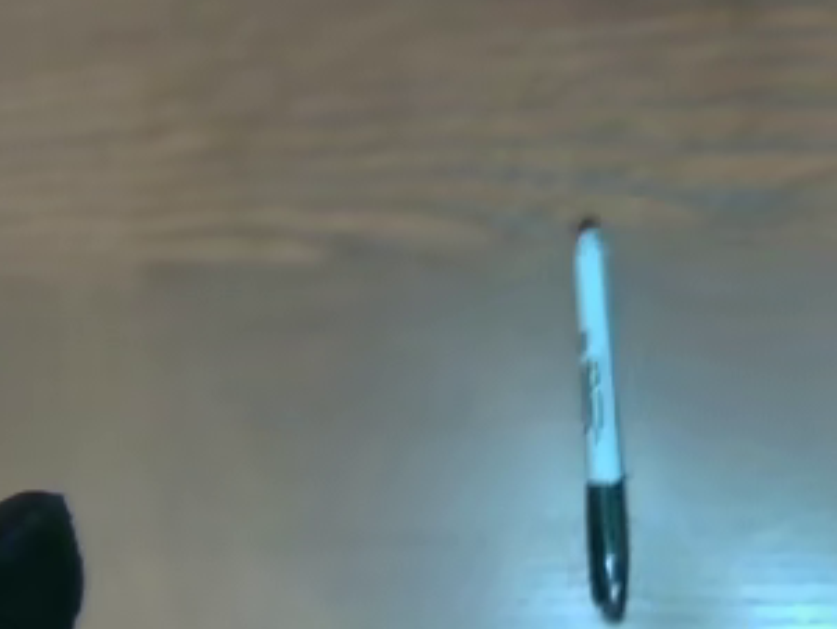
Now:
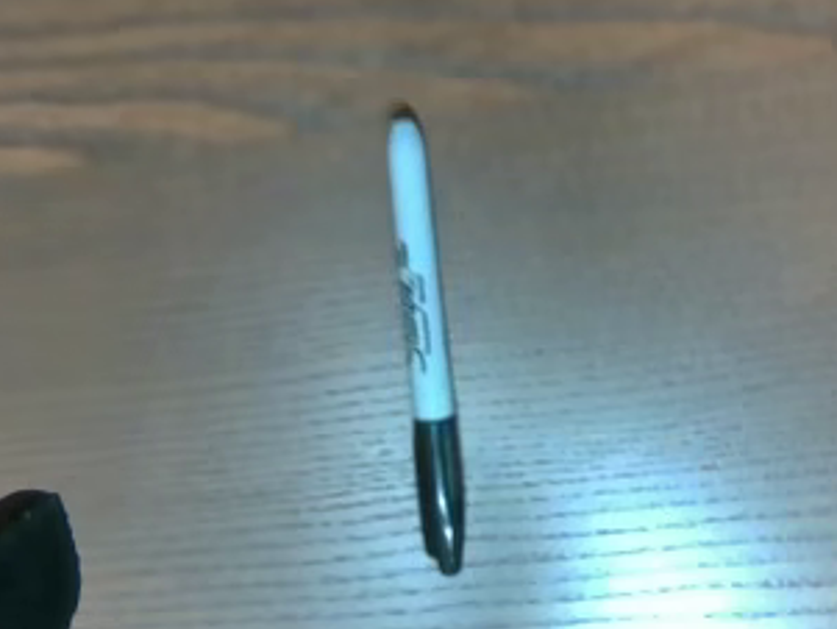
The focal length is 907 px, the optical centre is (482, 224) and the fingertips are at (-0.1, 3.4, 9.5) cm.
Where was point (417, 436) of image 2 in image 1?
[589, 499]
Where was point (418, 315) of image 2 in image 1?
[594, 394]
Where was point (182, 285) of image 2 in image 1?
[403, 358]
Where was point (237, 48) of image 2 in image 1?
[454, 168]
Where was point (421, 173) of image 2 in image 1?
[602, 274]
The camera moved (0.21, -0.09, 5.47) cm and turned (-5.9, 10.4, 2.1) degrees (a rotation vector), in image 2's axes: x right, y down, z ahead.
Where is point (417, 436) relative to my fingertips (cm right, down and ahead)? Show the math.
Match in image 1: (589, 499)
Lens distortion: small
Without the rotation = (589, 499) rotated by (5.9, -10.4, -2.1) degrees = (431, 397)
Disparity in y = 397 - 436 = -39 px
Pixels from centre = 397 - 224 = 173 px
Depth = (focal length * move down - pixels from centre * move ahead) / disparity = (907 * (-0.09) - 173 * 5.47) / (-39) = (-81.63 - 946.31) / (-39) = -1027.94 / (-39) = 26.4 cm
Right of the camera = (x - centre x) * depth / focal length = (417 - 482) * 26.4 / 907 = -1.9 cm
Down from the camera = (y - centre y) * depth / focal length = (436 - 224) * 26.4 / 907 = 6.2 cm
Offset = (right, down, depth) - fingertips = (-1.9, 6.2, 26.4) - (-0.1, 3.4, 9.5) = (-1.8, 2.8, 16.9) cm
Would closing now pinch that exact spot? no
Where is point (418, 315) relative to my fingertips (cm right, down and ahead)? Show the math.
Match in image 1: (594, 394)
Lens distortion: small
Without the rotation = (594, 394) rotated by (5.9, -10.4, -2.1) degrees = (433, 297)
Disparity in y = 297 - 315 = -18 px
Pixels from centre = 297 - 224 = 73 px
Depth = (focal length * move down - pixels from centre * move ahead) / disparity = (907 * (-0.09) - 73 * 5.47) / (-18) = (-81.63 - 399.31) / (-18) = -480.94 / (-18) = 26.7 cm
Right of the camera = (x - centre x) * depth / focal length = (418 - 482) * 26.7 / 907 = -1.9 cm
Down from the camera = (y - centre y) * depth / focal length = (315 - 224) * 26.7 / 907 = 2.7 cm
Offset = (right, down, depth) - fingertips = (-1.9, 2.7, 26.7) - (-0.1, 3.4, 9.5) = (-1.8, -0.7, 17.2) cm
Would closing now pinch that exact spot? no
